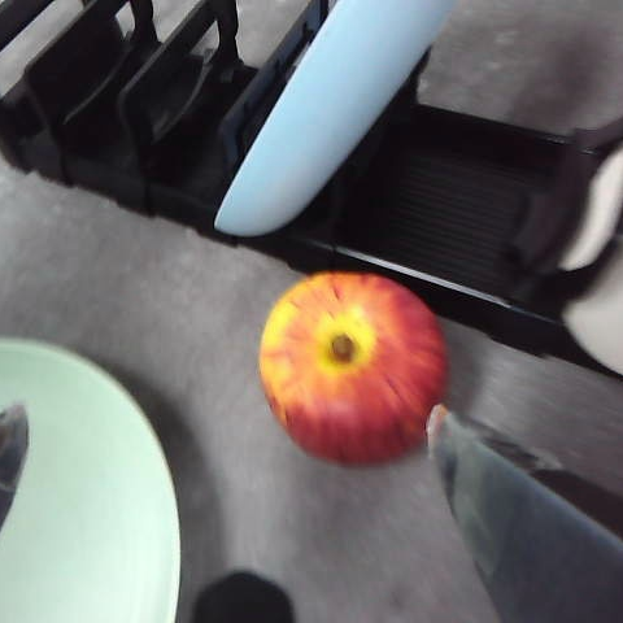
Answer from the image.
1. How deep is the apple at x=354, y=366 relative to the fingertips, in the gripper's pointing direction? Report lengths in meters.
The apple at x=354, y=366: 0.063 m.
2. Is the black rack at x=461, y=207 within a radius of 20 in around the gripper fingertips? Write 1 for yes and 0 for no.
1
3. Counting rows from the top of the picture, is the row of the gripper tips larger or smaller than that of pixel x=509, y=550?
The row number is smaller for the gripper tips.
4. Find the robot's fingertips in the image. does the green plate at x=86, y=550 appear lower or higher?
The green plate at x=86, y=550 is lower in the image.
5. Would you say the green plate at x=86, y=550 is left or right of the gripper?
Left, as far as I can tell.
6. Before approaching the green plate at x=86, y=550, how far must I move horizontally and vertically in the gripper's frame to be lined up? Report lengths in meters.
It's 0.060 m left and 0.108 m down in the gripper's frame.
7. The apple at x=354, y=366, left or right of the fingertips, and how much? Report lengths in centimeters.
4.2 cm right, more or less.
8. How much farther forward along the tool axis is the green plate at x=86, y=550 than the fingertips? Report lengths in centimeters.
Still 7.4 cm.
